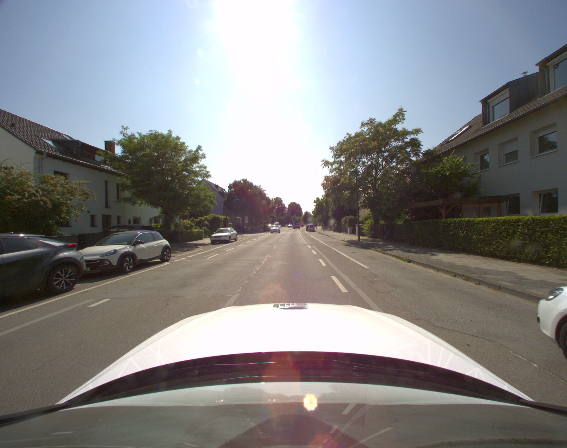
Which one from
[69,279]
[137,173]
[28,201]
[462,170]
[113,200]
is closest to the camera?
[69,279]

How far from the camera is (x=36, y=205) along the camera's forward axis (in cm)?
861

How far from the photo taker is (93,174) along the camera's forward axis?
57.9ft

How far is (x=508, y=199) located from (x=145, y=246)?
56.6 ft

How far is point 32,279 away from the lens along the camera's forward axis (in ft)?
15.6

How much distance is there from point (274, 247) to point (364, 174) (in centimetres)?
988

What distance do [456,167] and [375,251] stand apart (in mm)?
7121

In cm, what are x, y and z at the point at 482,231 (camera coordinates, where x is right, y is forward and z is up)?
(760, 826, -33)

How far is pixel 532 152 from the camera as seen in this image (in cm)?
1085

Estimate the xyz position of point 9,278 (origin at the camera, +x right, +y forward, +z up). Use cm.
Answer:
(-573, 438, -114)

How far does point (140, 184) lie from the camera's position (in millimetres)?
17863

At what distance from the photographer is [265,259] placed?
8.84m

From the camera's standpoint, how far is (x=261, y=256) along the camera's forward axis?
32.3 feet

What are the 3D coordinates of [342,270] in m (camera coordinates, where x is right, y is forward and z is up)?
(1.74, 6.70, -1.50)

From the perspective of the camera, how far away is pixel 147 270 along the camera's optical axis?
287 inches

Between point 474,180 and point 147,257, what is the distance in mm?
19352

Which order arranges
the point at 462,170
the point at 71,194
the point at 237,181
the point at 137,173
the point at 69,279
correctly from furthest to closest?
the point at 237,181 → the point at 137,173 → the point at 462,170 → the point at 71,194 → the point at 69,279

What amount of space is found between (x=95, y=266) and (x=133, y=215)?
18.7 metres

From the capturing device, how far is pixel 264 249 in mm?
12723

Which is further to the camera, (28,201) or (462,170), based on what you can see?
(462,170)

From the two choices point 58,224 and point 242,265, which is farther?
point 58,224

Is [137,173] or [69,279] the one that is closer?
[69,279]

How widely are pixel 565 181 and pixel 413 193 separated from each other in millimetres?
6114
